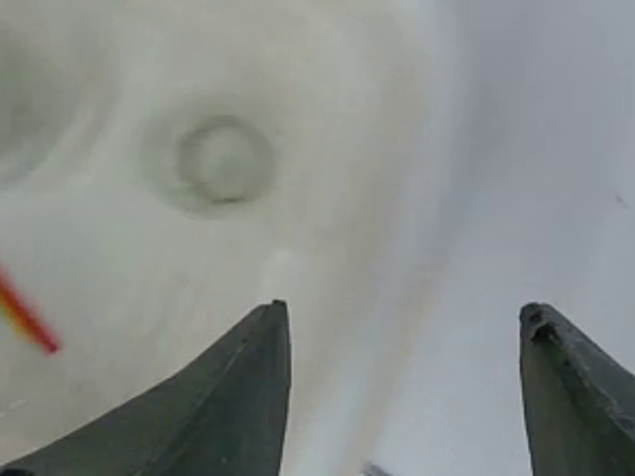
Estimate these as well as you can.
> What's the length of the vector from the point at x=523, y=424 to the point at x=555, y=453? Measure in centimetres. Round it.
It's about 33cm.
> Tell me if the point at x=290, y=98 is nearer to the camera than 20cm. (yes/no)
no
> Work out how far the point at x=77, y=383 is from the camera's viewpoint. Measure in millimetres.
About 379mm.
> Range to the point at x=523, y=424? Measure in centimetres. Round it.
The point at x=523, y=424 sits about 43cm away.
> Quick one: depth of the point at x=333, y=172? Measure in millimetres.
About 397mm.
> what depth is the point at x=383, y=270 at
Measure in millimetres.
That's 220mm.
